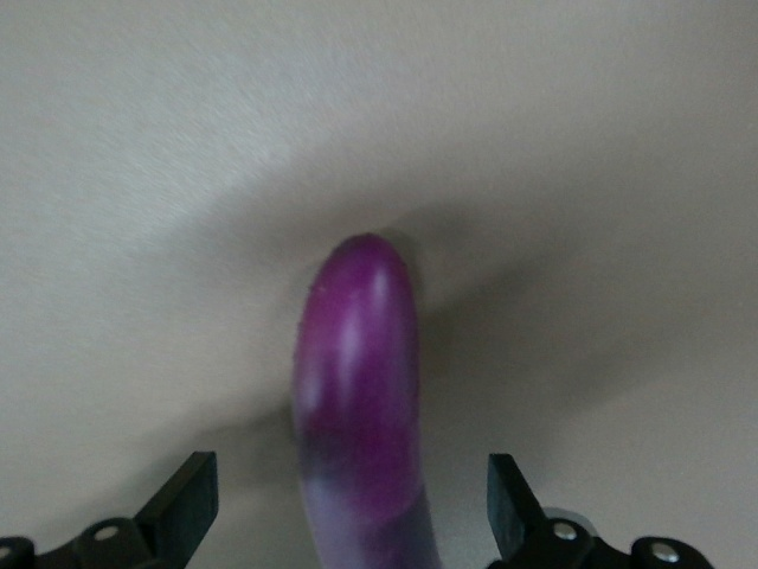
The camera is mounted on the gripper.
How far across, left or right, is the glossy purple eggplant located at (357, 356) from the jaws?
0.3 centimeters right.
